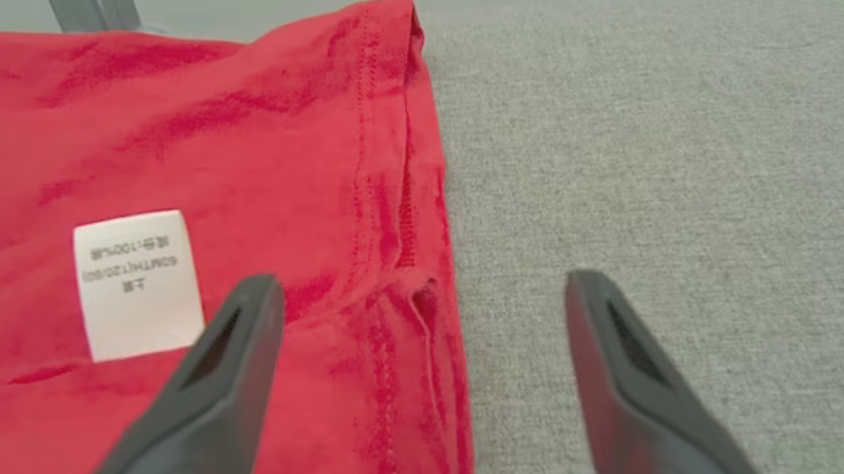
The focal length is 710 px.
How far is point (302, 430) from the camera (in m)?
0.151
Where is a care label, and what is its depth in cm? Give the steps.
Pixel: (138, 280)
Edge pixels: (125, 217), (149, 352)
Apparent size = sqrt((149 - 125)^2 + (352 - 217)^2) = 137 px
True size: about 3.2 cm
Depth = focal length * true size / apparent size = 710 * 3.2 / 137 = 16.6 cm
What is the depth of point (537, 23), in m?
0.330
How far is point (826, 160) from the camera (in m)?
0.236
